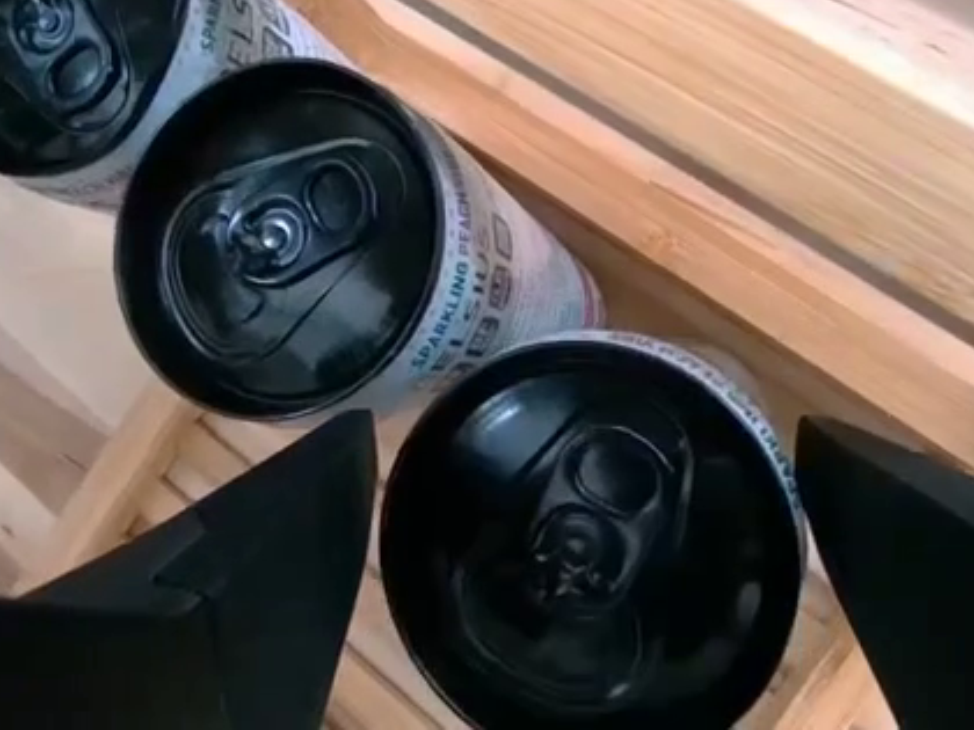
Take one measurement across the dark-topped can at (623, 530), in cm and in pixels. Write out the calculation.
Physical size ≈ 5.3 cm
Endpoints: (381, 530), (803, 530)
Size in the image = 803 - 381 = 422 px
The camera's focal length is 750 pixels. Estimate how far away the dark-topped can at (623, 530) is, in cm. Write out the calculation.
Depth = focal length · physical size / size in the image = 750 · 5.3 / 422 = 9.4 cm
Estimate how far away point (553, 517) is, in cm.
9.4
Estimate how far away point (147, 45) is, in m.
0.121
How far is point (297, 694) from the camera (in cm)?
7.7
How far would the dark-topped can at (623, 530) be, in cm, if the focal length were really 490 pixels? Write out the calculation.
Depth = focal length · physical size / size in the image = 490 · 5.3 / 422 = 6.2 cm
